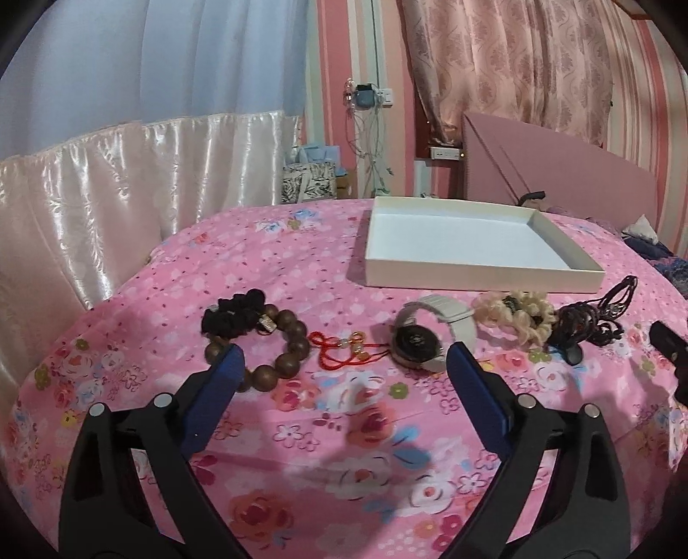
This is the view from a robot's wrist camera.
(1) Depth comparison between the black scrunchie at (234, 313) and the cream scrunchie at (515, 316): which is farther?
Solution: the black scrunchie
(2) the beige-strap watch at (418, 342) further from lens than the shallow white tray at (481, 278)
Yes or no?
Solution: no
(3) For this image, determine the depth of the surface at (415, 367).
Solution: approx. 0.184 m
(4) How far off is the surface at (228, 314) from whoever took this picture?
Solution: approx. 0.213 m
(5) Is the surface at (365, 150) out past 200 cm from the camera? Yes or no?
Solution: no
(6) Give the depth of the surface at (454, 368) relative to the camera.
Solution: approx. 0.098 m
